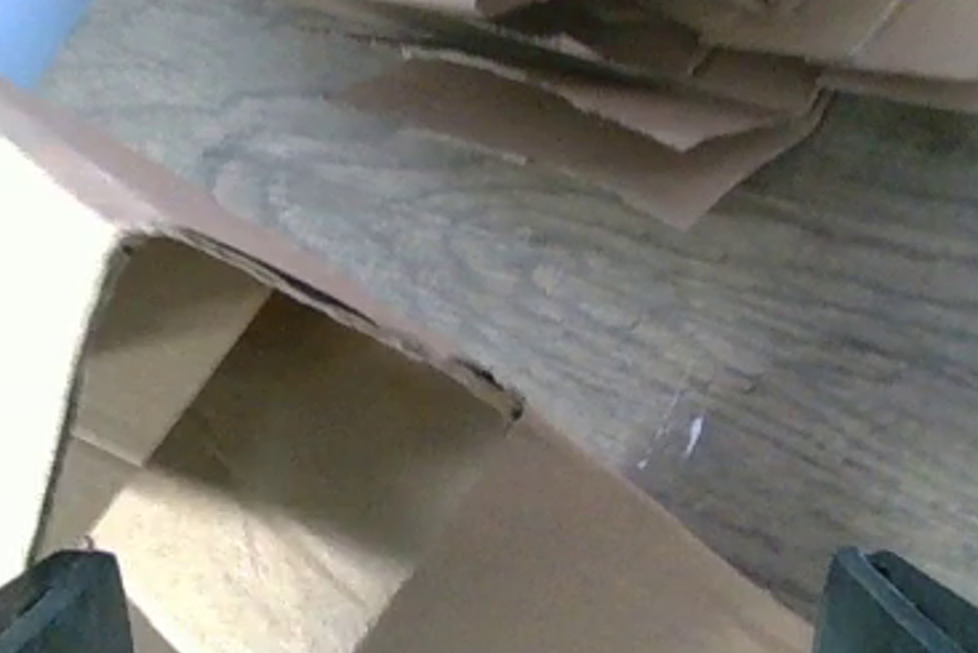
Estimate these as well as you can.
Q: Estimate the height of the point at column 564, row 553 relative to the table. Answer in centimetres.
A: 14.2cm
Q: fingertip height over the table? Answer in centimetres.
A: 19.5cm
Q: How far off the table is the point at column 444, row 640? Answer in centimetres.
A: 15.4cm
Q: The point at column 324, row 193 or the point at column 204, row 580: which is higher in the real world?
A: the point at column 204, row 580
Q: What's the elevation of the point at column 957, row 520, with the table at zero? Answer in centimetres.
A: 0.0cm
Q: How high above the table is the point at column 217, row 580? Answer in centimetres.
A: 17.4cm
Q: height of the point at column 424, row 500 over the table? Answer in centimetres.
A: 16.9cm
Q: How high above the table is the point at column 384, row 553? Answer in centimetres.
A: 16.9cm
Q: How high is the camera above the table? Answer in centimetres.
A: 27.9cm
